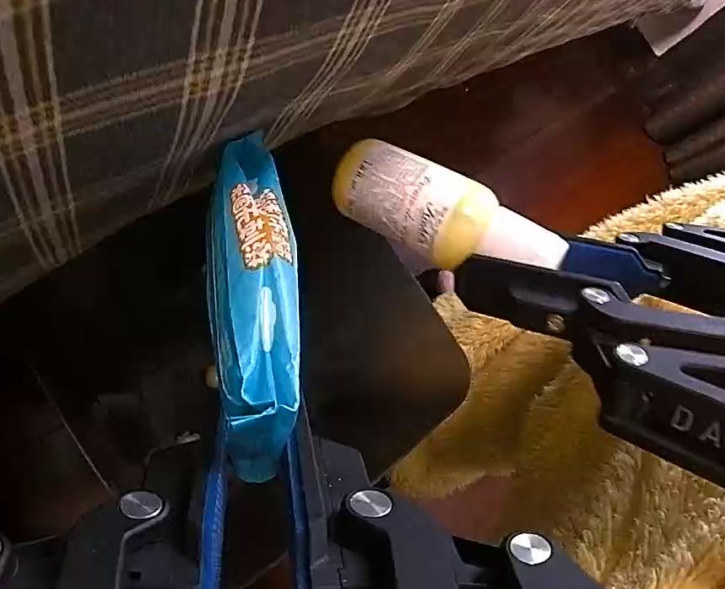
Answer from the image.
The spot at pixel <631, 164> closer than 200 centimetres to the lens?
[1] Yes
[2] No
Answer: [1] Yes
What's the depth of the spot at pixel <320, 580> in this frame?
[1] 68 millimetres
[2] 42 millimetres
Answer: [1] 68 millimetres
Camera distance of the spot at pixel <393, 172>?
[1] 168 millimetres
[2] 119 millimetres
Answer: [1] 168 millimetres
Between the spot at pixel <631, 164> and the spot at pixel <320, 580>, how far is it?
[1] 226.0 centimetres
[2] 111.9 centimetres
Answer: [2] 111.9 centimetres
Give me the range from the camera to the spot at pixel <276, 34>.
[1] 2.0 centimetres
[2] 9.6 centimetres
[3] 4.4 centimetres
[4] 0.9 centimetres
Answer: [2] 9.6 centimetres
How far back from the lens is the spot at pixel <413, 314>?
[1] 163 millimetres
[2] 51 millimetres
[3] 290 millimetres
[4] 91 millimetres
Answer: [3] 290 millimetres
